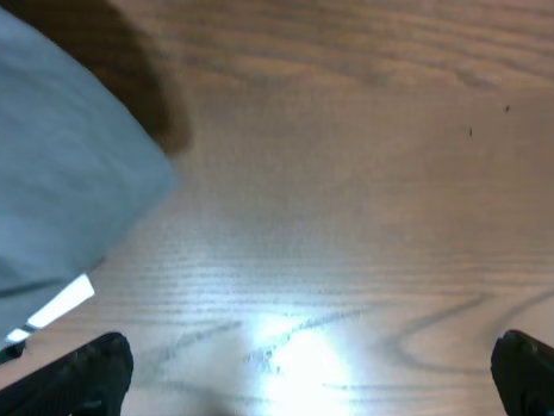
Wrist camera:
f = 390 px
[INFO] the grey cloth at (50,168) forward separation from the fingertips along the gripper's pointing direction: 0.095 metres
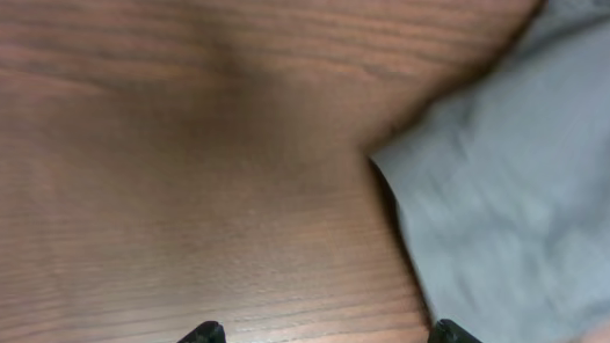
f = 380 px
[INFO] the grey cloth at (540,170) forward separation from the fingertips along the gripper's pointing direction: 0.198 metres
